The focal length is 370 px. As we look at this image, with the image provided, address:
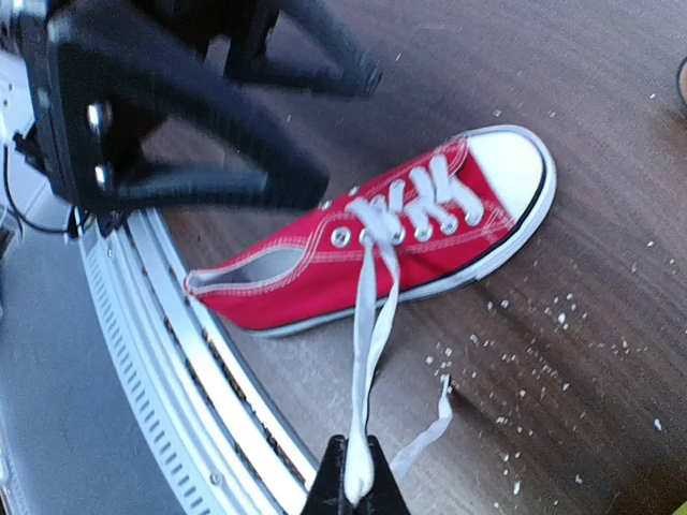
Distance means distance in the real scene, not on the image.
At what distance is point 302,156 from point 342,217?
118 millimetres

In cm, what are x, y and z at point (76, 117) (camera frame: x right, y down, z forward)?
(-6.8, -3.4, 6.9)

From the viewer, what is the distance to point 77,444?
0.288 m

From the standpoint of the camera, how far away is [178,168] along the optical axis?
0.102 metres

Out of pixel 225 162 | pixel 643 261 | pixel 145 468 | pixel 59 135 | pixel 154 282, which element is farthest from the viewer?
pixel 225 162

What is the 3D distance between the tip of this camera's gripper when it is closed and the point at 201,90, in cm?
10.1

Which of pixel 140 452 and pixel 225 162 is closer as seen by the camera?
pixel 140 452

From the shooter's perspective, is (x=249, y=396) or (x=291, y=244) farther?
(x=249, y=396)

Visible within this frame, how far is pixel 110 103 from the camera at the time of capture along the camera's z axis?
70 mm

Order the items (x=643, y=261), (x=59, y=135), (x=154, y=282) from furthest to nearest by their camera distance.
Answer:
1. (x=154, y=282)
2. (x=643, y=261)
3. (x=59, y=135)

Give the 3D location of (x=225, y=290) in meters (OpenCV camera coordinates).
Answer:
(-0.075, 0.021, 0.214)

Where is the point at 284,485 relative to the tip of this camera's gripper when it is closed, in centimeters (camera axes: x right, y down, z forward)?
(-4.7, 11.1, 13.0)

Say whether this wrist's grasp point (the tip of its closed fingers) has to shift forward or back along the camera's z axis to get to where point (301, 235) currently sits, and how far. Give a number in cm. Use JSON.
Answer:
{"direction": "forward", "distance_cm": 12.2}

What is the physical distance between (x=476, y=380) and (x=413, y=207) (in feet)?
0.377

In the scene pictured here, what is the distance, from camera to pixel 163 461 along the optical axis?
0.252 m

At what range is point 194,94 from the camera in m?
0.072

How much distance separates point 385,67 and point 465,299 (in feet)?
0.779

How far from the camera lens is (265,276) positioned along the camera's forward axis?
0.215m

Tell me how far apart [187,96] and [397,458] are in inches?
8.94

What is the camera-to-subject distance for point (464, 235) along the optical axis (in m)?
0.204

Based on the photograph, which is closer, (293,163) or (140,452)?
(293,163)

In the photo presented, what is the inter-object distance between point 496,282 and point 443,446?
11.2 centimetres

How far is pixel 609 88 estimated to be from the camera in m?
0.243

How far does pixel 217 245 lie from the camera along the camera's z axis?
31.3 cm

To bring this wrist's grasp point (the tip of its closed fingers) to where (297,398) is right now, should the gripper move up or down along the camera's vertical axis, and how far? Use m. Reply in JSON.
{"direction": "down", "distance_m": 0.047}

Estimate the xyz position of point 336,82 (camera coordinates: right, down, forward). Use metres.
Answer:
(-0.006, -0.078, 0.153)

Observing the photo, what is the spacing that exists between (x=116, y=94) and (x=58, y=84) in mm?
17
